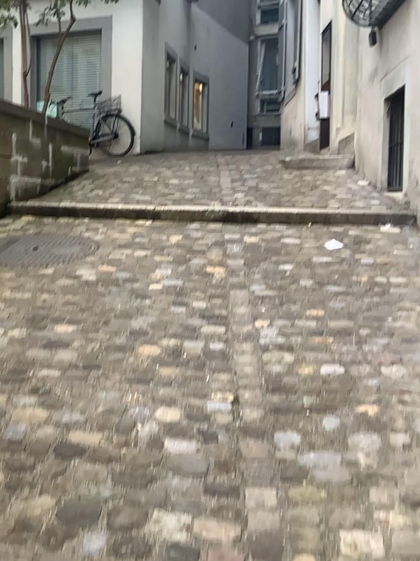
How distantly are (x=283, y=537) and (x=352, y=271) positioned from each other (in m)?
2.02

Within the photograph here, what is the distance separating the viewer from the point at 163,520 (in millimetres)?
1779

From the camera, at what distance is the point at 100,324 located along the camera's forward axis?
2.88 meters

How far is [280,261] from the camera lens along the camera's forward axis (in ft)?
12.3

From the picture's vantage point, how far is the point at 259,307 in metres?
3.11

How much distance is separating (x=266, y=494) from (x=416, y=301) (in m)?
1.56

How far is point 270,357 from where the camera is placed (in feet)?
8.68

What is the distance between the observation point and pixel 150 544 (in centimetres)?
170

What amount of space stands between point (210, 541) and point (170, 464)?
317mm

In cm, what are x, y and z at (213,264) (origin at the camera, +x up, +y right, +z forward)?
(8, 2, 367)

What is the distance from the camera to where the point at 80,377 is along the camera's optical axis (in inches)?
95.8

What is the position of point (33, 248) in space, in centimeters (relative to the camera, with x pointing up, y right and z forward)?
(18, -97, 386)

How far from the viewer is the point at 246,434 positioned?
2.16 m

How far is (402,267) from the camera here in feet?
11.9

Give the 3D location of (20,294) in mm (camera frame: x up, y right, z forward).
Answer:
(-65, -853, 3161)
